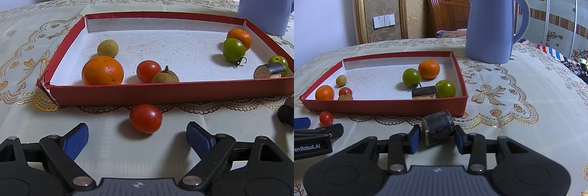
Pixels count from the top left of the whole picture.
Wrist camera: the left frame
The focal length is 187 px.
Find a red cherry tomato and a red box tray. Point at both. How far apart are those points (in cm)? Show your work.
Red cherry tomato: pixel (146, 118), depth ≈ 15.1 cm
Red box tray: pixel (164, 91), depth ≈ 16.9 cm
Difference across the image ≈ 2.7 cm
Depth difference = 16.9 - 15.1 = 1.8 cm
Total distance = √(difference across the image² + depth difference²) = √(2.7² + 1.8²) = 3.2 cm
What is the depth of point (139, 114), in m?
0.153
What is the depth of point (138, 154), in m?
0.144
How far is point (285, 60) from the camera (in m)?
0.200
